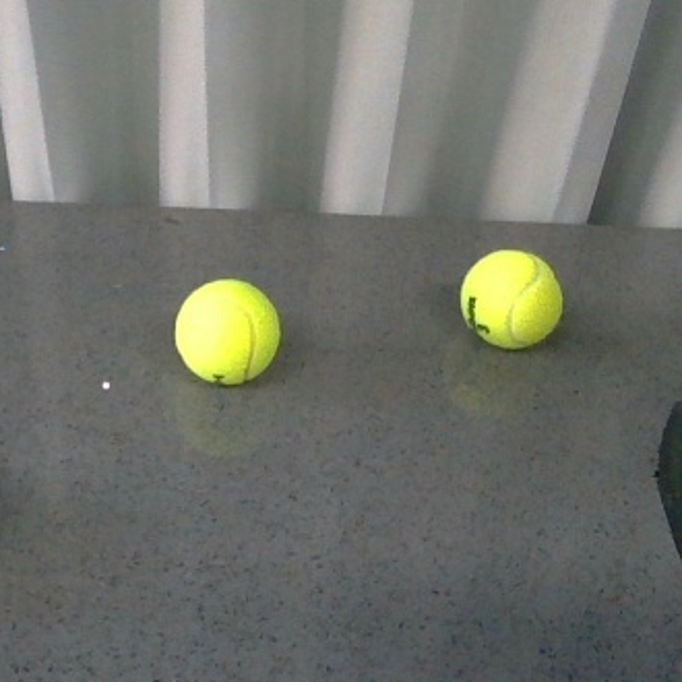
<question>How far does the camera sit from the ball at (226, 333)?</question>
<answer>0.509 m.</answer>
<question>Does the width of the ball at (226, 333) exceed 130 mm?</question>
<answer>No</answer>
